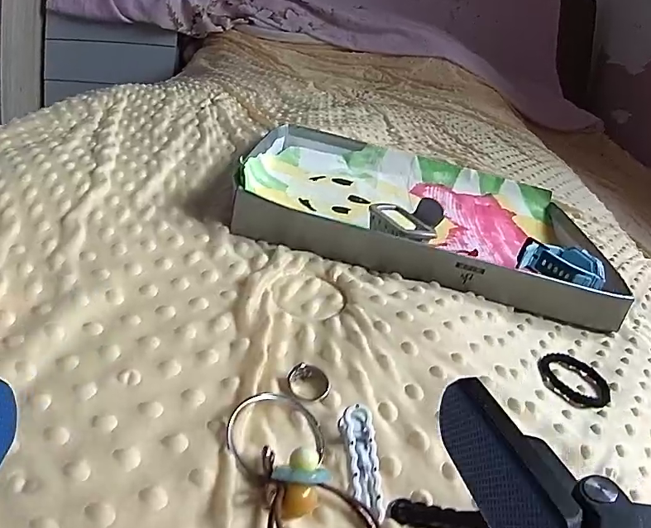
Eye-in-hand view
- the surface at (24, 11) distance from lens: 111.2cm
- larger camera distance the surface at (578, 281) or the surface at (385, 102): the surface at (385, 102)
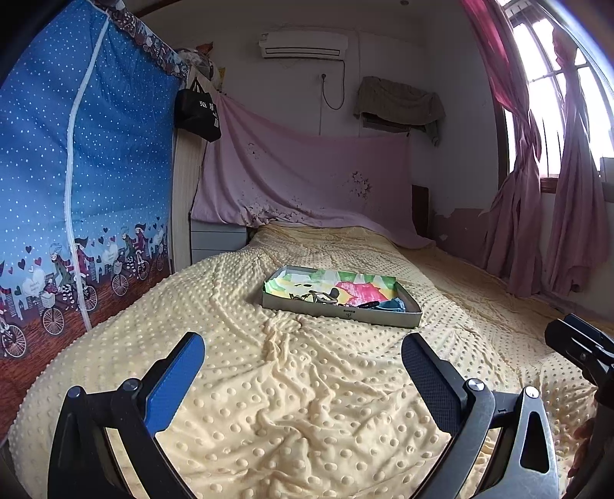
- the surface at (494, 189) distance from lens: 103.4cm
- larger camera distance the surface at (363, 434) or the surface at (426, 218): the surface at (426, 218)
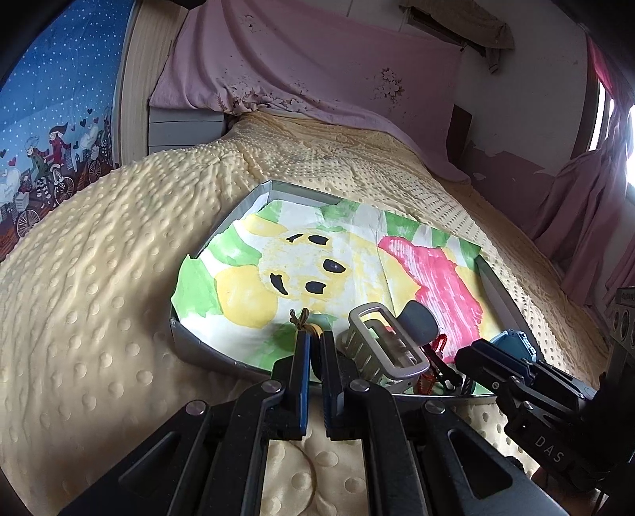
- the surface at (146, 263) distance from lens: 17.2cm
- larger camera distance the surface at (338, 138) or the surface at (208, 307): the surface at (338, 138)
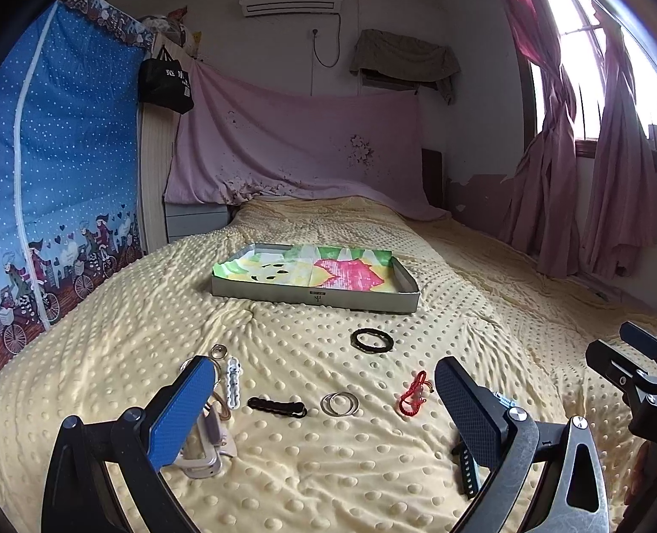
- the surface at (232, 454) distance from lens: 16.4cm
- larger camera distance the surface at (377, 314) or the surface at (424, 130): the surface at (424, 130)
